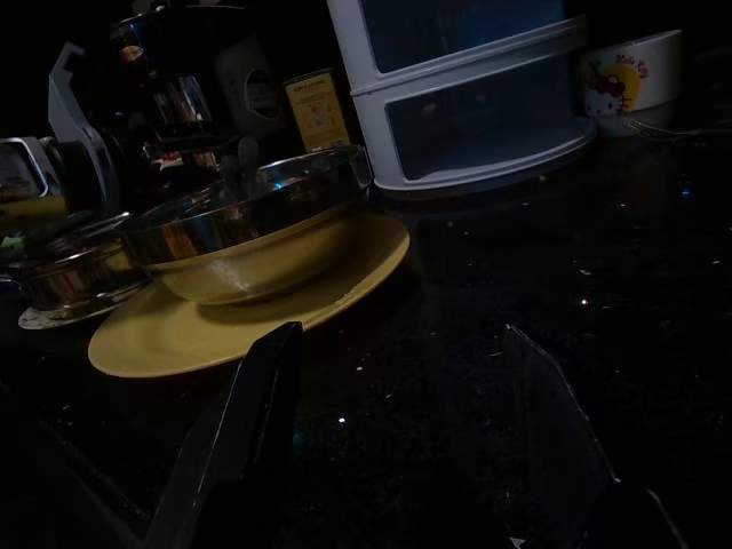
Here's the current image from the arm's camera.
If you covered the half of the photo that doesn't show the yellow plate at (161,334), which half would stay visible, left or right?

left

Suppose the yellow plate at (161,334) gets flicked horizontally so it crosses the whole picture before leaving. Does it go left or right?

right

